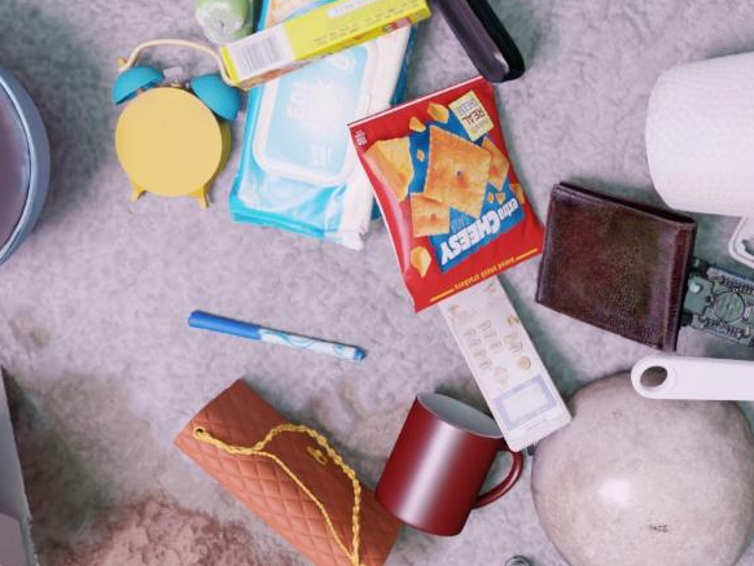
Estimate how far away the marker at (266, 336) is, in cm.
93.5
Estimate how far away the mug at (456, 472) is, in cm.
90.3
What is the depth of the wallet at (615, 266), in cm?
87.1
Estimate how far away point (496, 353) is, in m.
0.890
